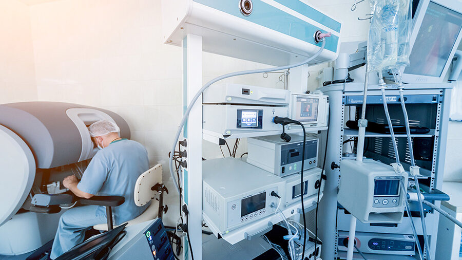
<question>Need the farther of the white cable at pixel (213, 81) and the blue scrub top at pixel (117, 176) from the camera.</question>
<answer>the blue scrub top</answer>
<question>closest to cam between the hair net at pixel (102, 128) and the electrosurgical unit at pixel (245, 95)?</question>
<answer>the electrosurgical unit</answer>
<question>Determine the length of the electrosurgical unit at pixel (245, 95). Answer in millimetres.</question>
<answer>383 mm</answer>
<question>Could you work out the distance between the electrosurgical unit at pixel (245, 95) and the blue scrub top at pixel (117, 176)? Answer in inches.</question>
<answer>40.7 in</answer>
